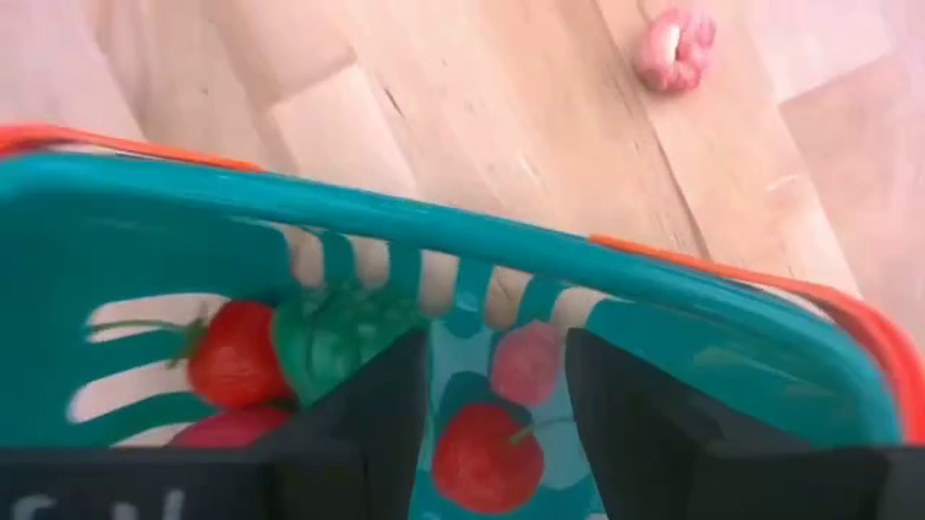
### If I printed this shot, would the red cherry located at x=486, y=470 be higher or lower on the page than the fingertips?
lower

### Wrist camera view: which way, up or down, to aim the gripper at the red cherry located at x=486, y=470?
down

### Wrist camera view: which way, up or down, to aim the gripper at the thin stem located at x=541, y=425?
down

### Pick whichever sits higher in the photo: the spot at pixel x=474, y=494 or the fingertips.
the fingertips

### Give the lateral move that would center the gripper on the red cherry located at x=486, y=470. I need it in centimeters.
left 0.1

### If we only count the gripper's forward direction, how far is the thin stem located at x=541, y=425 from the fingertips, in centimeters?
5.4

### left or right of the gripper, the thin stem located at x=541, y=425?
right

